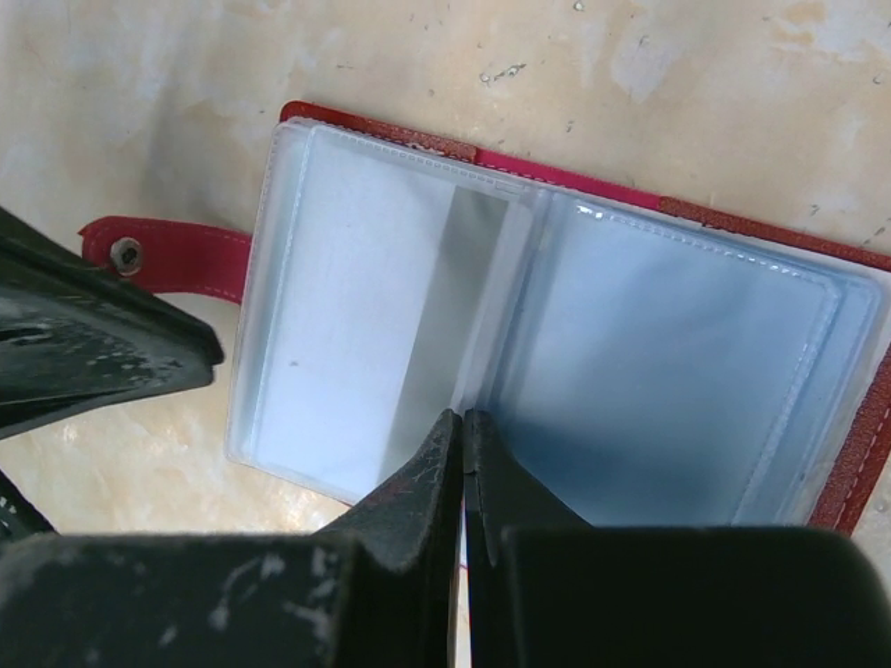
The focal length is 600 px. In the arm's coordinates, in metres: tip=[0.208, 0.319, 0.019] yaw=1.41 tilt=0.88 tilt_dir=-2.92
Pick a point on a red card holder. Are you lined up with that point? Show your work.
Red card holder: at (194, 253)
Going straight down, the gripper lands at: (480, 415)
Error right in the picture ~ -0.078 m
Error up in the picture ~ 0.042 m
Picture right, in the arm's axes = (cos(yaw), sin(yaw)) = (cos(1.41), sin(1.41)) = (0.160, 0.987)
Picture up, in the arm's axes = (-sin(yaw), cos(yaw)) = (-0.987, 0.160)
Move = error right * picture right + error up * picture up = -0.078 * (0.160, 0.987) + 0.042 * (-0.987, 0.160) = (-0.054, -0.070) m
Goal = tip + move = (0.208, 0.319) + (-0.054, -0.070) = (0.154, 0.249) m
Length of the move = sqrt((-0.054)**2 + (-0.070)**2) = 0.088 m
Lined up (within 0.02 m)? 0.088 >= 0.02, so no
